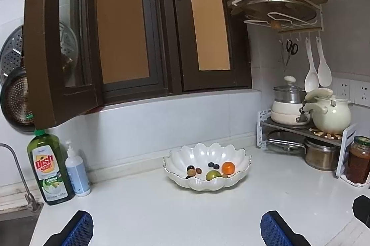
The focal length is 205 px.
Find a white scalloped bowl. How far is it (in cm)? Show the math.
Position in the image: (237, 157)
Edges: (163, 167), (249, 167)
Size in pixels = 249 - 163 = 86 px
True size ≈ 27.0 cm
Depth = focal length × true size / size in pixels = 205 × 27.0 / 86 = 64.4 cm
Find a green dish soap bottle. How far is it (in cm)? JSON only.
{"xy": [47, 168], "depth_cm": 52.7}
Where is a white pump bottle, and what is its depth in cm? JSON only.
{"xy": [76, 172], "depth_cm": 57.9}
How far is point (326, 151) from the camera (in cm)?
56.7
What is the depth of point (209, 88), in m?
0.83
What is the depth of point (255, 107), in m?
0.86
